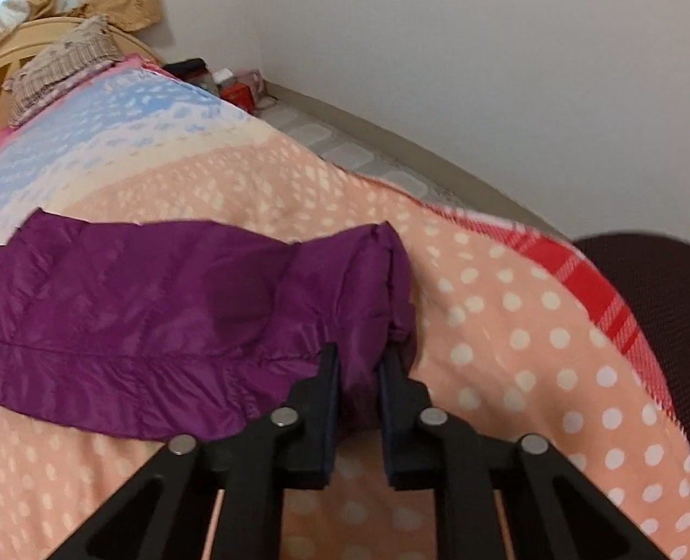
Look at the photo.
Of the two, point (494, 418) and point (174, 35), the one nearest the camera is point (494, 418).
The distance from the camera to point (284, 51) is one thousand three hundred seventy-nine millimetres.
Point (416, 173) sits one thousand three hundred fourteen millimetres from the camera.
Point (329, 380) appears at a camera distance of ninety-four millimetres.
